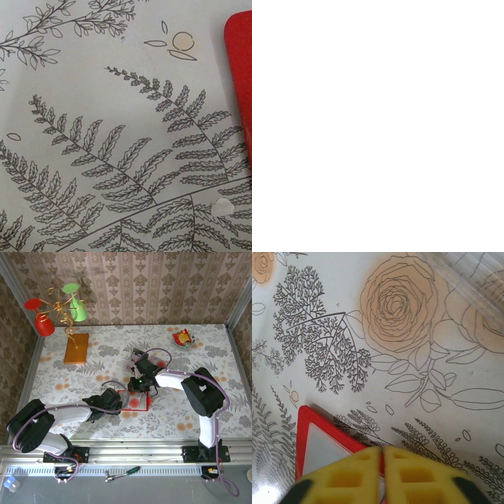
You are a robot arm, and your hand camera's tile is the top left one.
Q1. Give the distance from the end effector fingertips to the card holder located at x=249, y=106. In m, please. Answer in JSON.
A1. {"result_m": 0.058}

